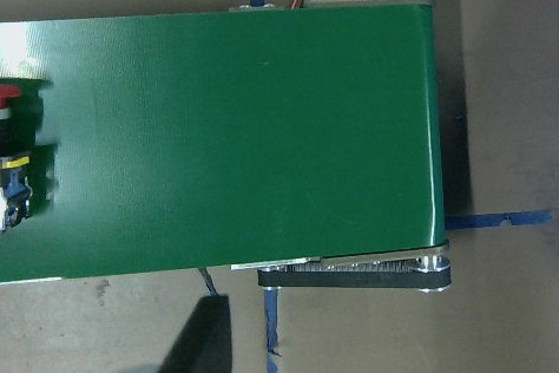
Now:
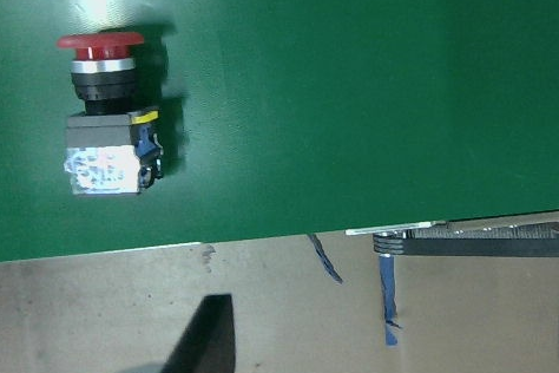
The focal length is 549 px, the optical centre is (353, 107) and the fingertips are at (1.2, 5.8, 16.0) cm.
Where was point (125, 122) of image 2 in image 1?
out of view
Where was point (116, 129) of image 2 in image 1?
out of view
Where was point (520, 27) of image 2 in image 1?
[384, 98]
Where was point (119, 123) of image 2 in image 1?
out of view
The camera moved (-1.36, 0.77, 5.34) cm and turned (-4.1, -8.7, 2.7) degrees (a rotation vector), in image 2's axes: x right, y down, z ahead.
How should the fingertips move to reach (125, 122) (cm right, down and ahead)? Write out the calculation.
Same point in image 1: out of view, so can't triangulate
Estimated depth ≈ 27.0 cm
Right of the camera = (x − centre x) × depth ÷ focal length = (125 − 353) × 27.0 ÷ 549 = -11.2 cm
Down from the camera = (y − centre y) × depth ÷ focal length = (122 − 107) × 27.0 ÷ 549 = 0.7 cm
From the fingertips = (right, down, depth) − fingertips = (-11.2, 0.7, 27.0) − (1.2, 5.8, 16.0) = (-12.4, -5.1, 11.0) cm
Between the fingers? no
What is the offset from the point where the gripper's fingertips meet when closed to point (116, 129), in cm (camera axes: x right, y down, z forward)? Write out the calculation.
Same point in image 1: out of view, so can't triangulate
Estimated depth ≈ 27.1 cm
Right of the camera = (x − centre x) × depth ÷ focal length = (116 − 353) × 27.1 ÷ 549 = -11.7 cm
Down from the camera = (y − centre y) × depth ÷ focal length = (129 − 107) × 27.1 ÷ 549 = 1.1 cm
From the fingertips = (right, down, depth) − fingertips = (-11.7, 1.1, 27.1) − (1.2, 5.8, 16.0) = (-12.9, -4.7, 11.1) cm
Between the fingers? no
